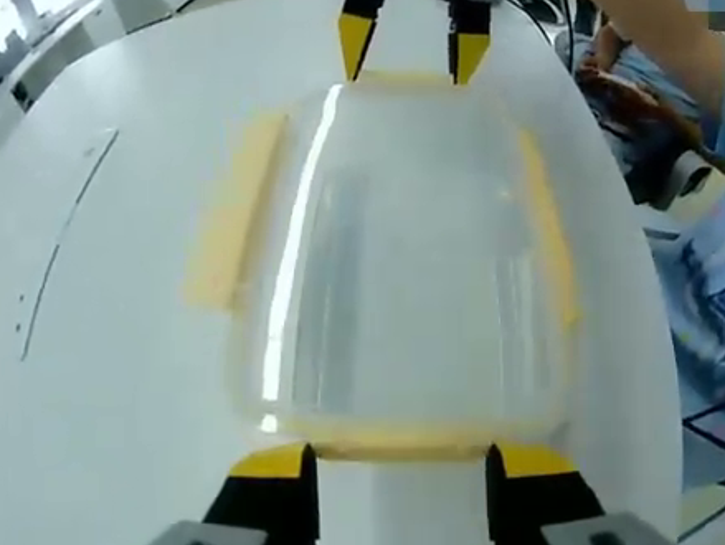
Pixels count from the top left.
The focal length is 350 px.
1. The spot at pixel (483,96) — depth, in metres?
0.303
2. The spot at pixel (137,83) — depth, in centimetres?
40.9
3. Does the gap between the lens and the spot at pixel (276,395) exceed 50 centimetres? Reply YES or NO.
NO
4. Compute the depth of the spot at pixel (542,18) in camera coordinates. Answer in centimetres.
118.3
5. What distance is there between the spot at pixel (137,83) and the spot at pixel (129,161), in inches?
9.0
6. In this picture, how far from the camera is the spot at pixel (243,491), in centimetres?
7.6
